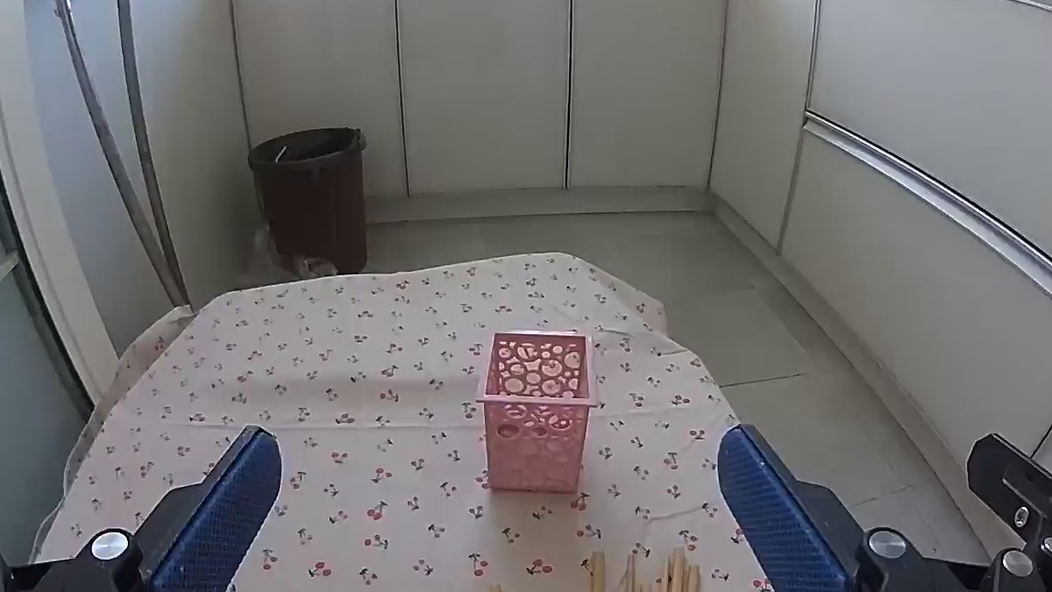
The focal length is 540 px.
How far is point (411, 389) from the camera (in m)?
0.48
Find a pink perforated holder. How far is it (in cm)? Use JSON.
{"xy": [557, 404], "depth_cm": 33.2}
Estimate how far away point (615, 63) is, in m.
1.21
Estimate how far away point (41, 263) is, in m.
0.38
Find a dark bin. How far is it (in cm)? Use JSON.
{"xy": [309, 186], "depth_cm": 100.4}
